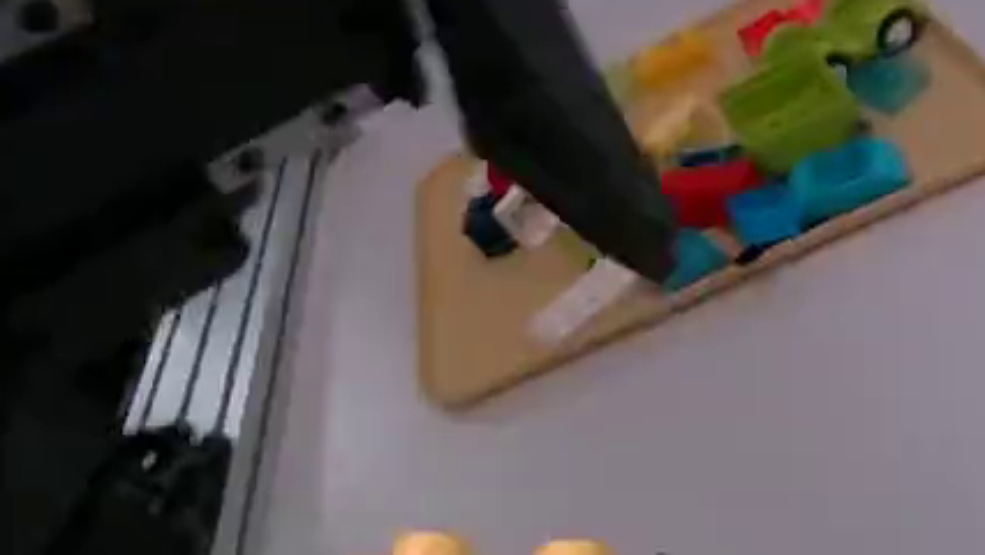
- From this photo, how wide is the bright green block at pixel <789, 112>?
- 66 mm
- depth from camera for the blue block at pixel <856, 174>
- 488 mm
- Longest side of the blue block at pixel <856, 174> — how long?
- 60 mm
